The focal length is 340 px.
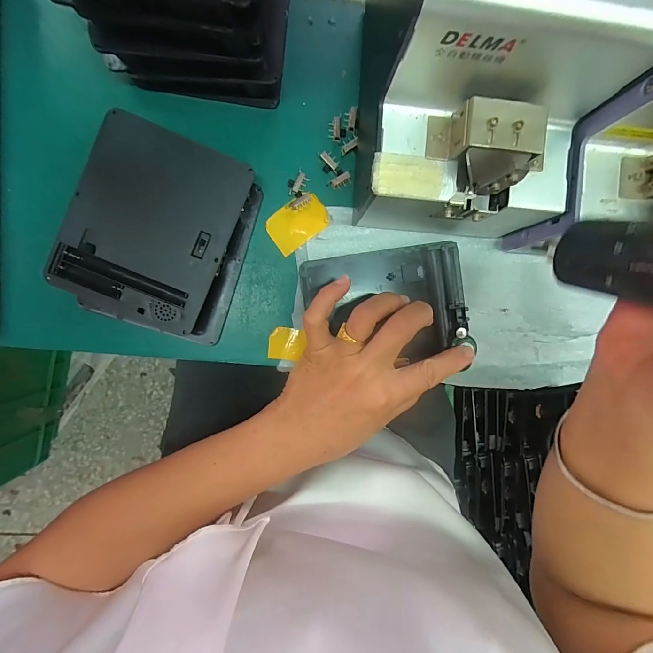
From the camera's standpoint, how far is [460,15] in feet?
0.477

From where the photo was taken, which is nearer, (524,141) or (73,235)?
(524,141)

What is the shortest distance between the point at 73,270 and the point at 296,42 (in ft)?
0.806

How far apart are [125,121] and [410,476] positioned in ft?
1.179

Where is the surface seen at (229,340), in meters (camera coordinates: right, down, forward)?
(-0.079, 0.011, 0.276)

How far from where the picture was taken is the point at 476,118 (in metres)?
0.183

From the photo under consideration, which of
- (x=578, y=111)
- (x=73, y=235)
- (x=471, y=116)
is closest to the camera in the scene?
(x=471, y=116)

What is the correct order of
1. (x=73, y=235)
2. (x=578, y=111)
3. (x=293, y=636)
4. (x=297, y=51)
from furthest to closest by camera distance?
(x=297, y=51) → (x=73, y=235) → (x=578, y=111) → (x=293, y=636)

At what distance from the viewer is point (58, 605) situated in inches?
8.17

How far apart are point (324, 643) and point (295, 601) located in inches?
0.92

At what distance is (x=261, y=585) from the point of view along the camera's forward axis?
180 millimetres

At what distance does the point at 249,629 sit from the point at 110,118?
321mm

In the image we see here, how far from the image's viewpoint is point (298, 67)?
10.68 inches

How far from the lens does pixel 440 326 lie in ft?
0.919

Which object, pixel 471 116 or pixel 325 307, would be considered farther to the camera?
pixel 325 307

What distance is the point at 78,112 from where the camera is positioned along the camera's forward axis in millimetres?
294

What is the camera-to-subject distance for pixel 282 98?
271 millimetres

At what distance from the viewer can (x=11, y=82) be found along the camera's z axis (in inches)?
9.91

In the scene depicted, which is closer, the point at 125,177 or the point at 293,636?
the point at 293,636

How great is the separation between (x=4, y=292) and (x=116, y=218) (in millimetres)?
108

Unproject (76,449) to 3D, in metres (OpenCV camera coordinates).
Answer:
(-0.706, 0.347, 0.960)

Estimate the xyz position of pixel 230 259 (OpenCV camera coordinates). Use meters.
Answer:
(-0.077, -0.053, 0.271)

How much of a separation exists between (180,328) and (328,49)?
25.0 cm
